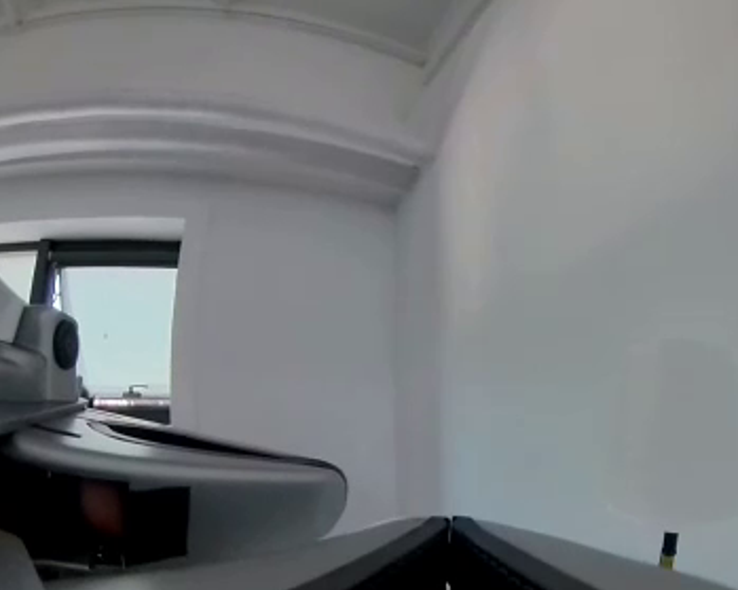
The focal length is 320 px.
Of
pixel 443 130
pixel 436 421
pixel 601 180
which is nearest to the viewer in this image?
pixel 601 180

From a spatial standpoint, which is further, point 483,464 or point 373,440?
point 373,440

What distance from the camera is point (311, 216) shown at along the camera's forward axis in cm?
165.9

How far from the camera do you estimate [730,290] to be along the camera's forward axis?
0.277 meters

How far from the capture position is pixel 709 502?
230 mm

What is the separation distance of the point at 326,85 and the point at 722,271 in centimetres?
199.2

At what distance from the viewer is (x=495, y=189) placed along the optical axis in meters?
0.896

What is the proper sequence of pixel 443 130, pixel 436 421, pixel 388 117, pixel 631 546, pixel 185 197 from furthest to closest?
pixel 388 117 → pixel 185 197 → pixel 443 130 → pixel 436 421 → pixel 631 546

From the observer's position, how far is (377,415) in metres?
1.497

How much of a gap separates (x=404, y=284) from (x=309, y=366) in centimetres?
58.2

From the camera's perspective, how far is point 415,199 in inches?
59.02

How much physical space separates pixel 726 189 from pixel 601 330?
33.2cm

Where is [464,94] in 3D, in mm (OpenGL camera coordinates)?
(326, 801, -1162)

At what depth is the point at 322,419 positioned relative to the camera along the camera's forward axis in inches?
56.54

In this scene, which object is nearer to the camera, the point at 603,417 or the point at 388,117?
the point at 603,417

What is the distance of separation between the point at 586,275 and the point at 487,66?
3.001 feet

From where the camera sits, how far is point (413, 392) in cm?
132.0

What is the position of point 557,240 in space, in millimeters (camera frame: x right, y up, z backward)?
(411, 140, -643)

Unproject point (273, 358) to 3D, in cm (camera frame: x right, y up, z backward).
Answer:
(-43.4, -27.3, -145.5)

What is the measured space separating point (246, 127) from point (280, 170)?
0.275 m

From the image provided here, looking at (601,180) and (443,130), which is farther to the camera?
(443,130)

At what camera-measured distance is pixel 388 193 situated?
1639mm

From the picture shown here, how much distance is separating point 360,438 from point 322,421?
20.1cm
